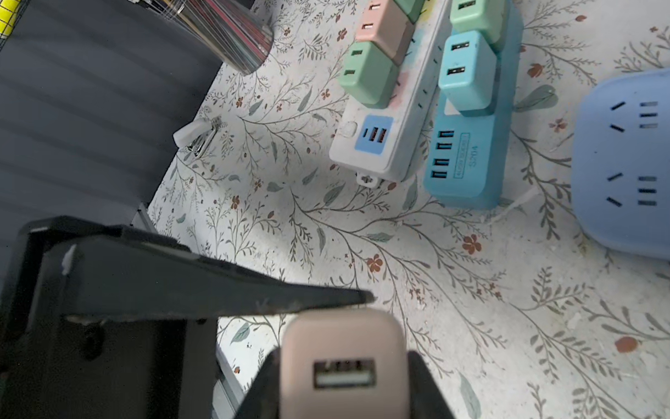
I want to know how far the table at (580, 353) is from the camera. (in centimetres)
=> 22.4 centimetres
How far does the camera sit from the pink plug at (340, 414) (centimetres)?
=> 7.6 centimetres
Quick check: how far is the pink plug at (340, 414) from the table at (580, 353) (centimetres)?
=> 21.1 centimetres
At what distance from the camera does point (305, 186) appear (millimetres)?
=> 421 millimetres
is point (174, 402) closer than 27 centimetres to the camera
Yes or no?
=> Yes
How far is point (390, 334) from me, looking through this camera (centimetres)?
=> 7.9 centimetres
